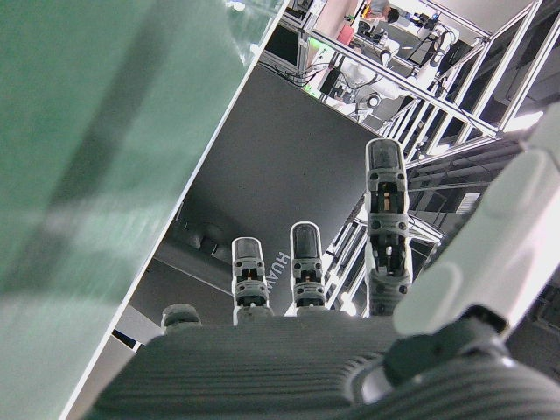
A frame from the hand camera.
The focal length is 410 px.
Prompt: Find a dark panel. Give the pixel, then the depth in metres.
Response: 280,175, 0.548 meters

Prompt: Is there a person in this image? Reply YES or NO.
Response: NO.

